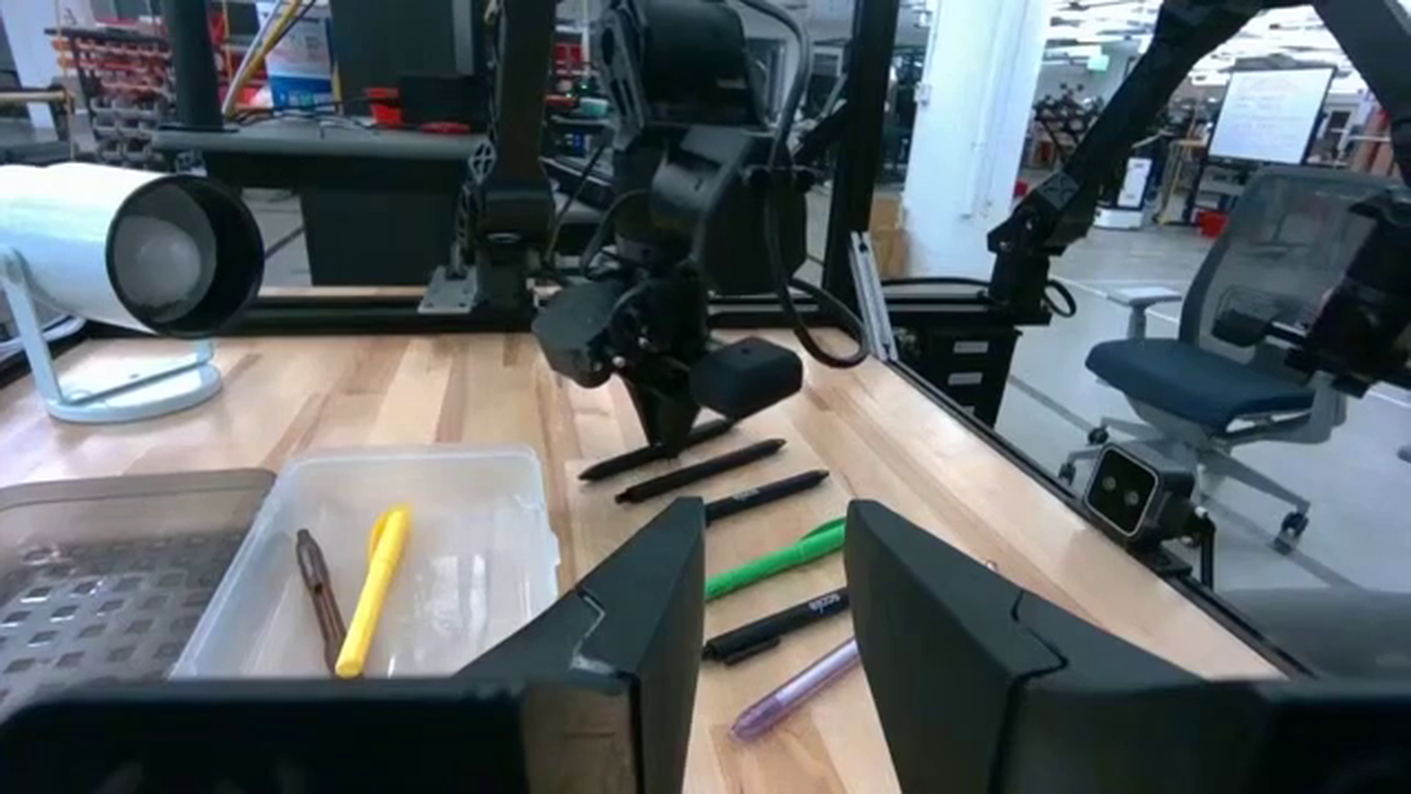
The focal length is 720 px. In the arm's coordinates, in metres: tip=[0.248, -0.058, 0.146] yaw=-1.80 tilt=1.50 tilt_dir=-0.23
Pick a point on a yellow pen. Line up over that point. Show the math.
Yellow pen: pixel (393, 521)
Where the gripper would land: below the image
Gap right in the image ≈ -0.172 m
Gap up in the image ≈ 0.230 m
Image right, in the arm's axes = (cos(yaw), sin(yaw)) = (cos(-1.80), sin(-1.80)) = (-0.227, -0.974)
Image up, in the arm's axes = (-sin(yaw), cos(yaw)) = (0.974, -0.227)
Move = gap right × image right + gap up × image up = -0.172 × (-0.227, -0.974) + 0.230 × (0.974, -0.227) = (0.263, 0.115) m
New position = tip + move = (0.248, -0.058) + (0.263, 0.115) = (0.511, 0.057) m
Length of the move = √(0.263² + 0.115²) = 0.287 m
Lined up before the move (within 0.02 m)? 0.287 ≥ 0.02, so no
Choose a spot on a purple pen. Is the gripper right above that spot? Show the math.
Purple pen: pixel (825, 671)
Where the gripper would land: below the image
Gap right in the image ≈ 0.053 m
Gap up in the image ≈ 0.153 m
Image right, in the arm's axes = (cos(yaw), sin(yaw)) = (cos(-1.80), sin(-1.80)) = (-0.227, -0.974)
Image up, in the arm's axes = (-sin(yaw), cos(yaw)) = (0.974, -0.227)
Move = gap right × image right + gap up × image up = 0.053 × (-0.227, -0.974) + 0.153 × (0.974, -0.227) = (0.137, -0.086) m
New position = tip + move = (0.248, -0.058) + (0.137, -0.086) = (0.385, -0.144) m
Length of the move = √(0.137² + (-0.086)²) = 0.162 m
Lined up (within 0.02 m)? 0.162 ≥ 0.02, so no
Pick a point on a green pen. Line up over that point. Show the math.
Green pen: pixel (821, 541)
Where the gripper would land: below the image
Gap right in the image ≈ 0.065 m
Gap up in the image ≈ 0.255 m
Image right, in the arm's axes = (cos(yaw), sin(yaw)) = (cos(-1.80), sin(-1.80)) = (-0.227, -0.974)
Image up, in the arm's axes = (-sin(yaw), cos(yaw)) = (0.974, -0.227)
Move = gap right × image right + gap up × image up = 0.065 × (-0.227, -0.974) + 0.255 × (0.974, -0.227) = (0.234, -0.121) m
New position = tip + move = (0.248, -0.058) + (0.234, -0.121) = (0.482, -0.179) m
Length of the move = √(0.234² + (-0.121)²) = 0.263 m
Lined up before the move (within 0.02 m)? 0.263 ≥ 0.02, so no
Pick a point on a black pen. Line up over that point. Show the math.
Black pen: pixel (772, 492)
Where the gripper would land: below the image
Gap right in the image ≈ 0.040 m
Gap up in the image ≈ 0.312 m
Image right, in the arm's axes = (cos(yaw), sin(yaw)) = (cos(-1.80), sin(-1.80)) = (-0.227, -0.974)
Image up, in the arm's axes = (-sin(yaw), cos(yaw)) = (0.974, -0.227)
Move = gap right × image right + gap up × image up = 0.040 × (-0.227, -0.974) + 0.312 × (0.974, -0.227) = (0.295, -0.110) m
New position = tip + move = (0.248, -0.058) + (0.295, -0.110) = (0.543, -0.168) m
Length of the move = √(0.295² + (-0.110)²) = 0.315 m
Lined up before the move (within 0.02 m)? 0.315 ≥ 0.02, so no
